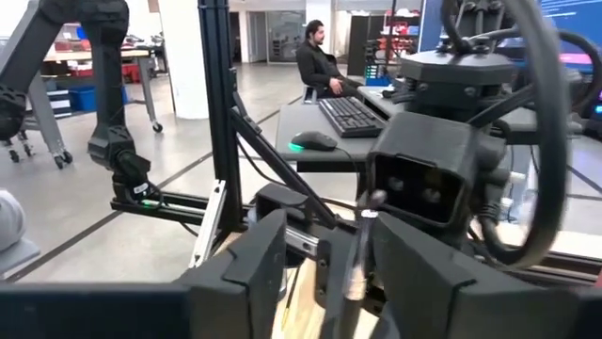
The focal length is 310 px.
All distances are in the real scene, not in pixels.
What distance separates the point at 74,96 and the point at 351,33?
351.2cm

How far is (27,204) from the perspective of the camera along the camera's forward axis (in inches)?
88.33

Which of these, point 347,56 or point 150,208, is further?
point 347,56

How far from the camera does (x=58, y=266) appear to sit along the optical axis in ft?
5.438

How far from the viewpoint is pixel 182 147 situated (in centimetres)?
339.0

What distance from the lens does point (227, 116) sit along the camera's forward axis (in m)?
0.493

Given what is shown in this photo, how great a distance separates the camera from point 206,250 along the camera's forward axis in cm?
50.4

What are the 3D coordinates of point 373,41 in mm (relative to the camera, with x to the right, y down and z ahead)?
(978, -1729, 4103)

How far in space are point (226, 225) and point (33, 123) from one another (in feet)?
10.568

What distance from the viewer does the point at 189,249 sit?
1822 millimetres

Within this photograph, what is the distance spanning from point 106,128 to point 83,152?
10.837 ft

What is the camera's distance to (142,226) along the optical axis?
202.4 cm

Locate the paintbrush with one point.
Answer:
(359, 249)

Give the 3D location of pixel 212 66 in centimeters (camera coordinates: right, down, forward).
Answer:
(-13.5, -15.8, 46.3)

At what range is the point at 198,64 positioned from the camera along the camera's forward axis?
396.7cm

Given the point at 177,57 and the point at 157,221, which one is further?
the point at 177,57

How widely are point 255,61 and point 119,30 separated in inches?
196.49

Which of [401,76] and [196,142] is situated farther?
[196,142]
